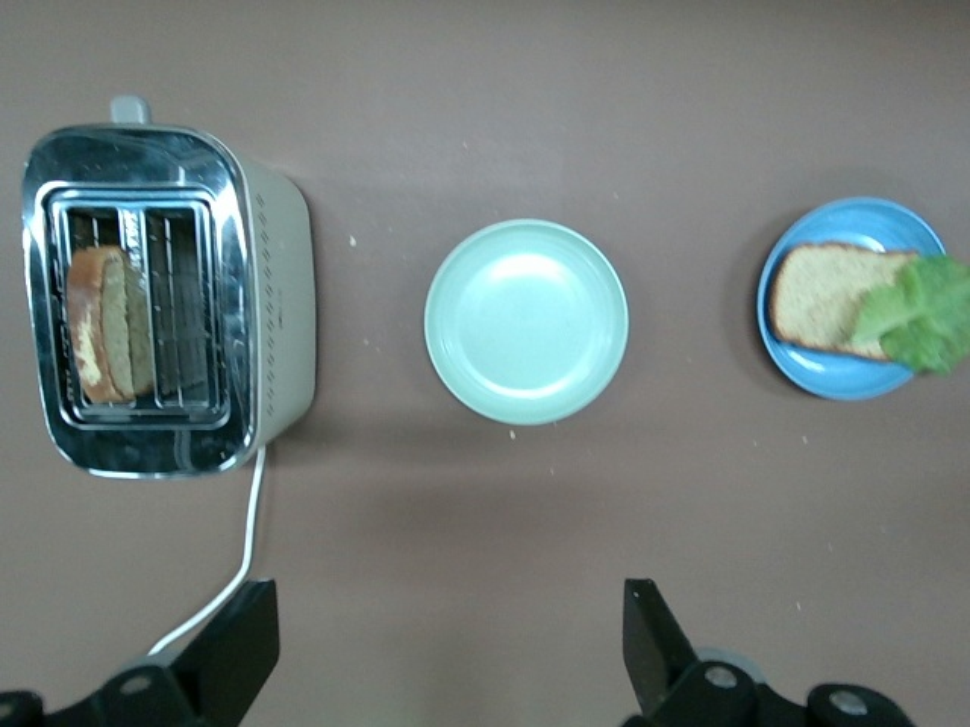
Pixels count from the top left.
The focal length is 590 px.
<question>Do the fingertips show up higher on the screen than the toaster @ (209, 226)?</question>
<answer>no</answer>
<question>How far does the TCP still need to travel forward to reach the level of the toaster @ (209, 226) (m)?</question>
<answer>about 0.245 meters</answer>
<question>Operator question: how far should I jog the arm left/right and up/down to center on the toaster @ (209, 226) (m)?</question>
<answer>left: 0.181 meters, up: 0.139 meters</answer>
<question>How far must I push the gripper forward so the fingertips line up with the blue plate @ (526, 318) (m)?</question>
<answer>about 0.432 meters</answer>
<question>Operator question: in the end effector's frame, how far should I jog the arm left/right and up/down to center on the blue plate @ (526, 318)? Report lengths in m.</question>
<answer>right: 0.046 meters, up: 0.076 meters</answer>
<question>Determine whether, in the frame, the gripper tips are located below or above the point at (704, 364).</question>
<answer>below</answer>
